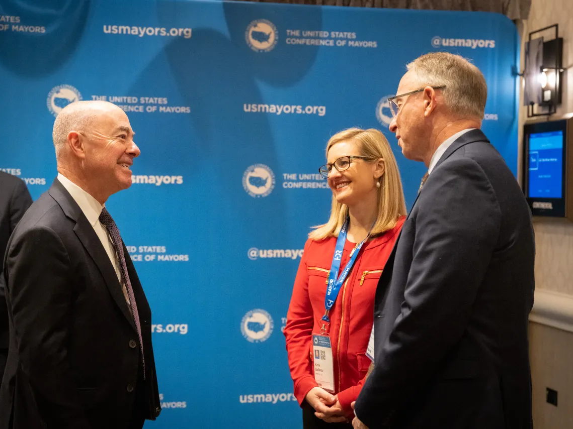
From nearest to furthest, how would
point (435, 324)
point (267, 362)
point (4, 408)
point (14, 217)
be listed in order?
point (435, 324) → point (4, 408) → point (14, 217) → point (267, 362)

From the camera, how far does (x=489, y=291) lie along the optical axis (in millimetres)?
1560

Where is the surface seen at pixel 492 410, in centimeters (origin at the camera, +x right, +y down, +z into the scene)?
(56, 53, 153)

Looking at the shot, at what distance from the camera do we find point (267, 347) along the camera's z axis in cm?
381

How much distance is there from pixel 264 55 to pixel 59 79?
4.39 feet

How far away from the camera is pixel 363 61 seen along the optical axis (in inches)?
153

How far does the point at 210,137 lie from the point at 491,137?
195cm

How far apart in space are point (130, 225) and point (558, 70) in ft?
9.74

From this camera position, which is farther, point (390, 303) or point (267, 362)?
point (267, 362)

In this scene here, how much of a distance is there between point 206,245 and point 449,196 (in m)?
2.44

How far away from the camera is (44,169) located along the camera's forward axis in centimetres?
361

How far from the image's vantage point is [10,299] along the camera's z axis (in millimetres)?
1796

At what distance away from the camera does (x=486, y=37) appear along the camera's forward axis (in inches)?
157

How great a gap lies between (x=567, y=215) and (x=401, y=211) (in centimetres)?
176

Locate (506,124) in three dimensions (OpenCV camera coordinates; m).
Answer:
(1.55, -0.64, 3.99)

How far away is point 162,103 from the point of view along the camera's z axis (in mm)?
3698

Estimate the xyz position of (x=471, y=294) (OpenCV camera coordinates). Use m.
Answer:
(0.49, 0.21, 1.51)

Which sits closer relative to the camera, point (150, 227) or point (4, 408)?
point (4, 408)

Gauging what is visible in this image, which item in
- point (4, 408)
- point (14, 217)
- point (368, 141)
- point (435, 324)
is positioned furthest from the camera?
point (14, 217)

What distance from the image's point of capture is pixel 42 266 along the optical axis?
1.74 metres

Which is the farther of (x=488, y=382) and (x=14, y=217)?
(x=14, y=217)

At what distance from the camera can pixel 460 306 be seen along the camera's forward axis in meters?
1.51

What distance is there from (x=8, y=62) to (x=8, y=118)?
36cm
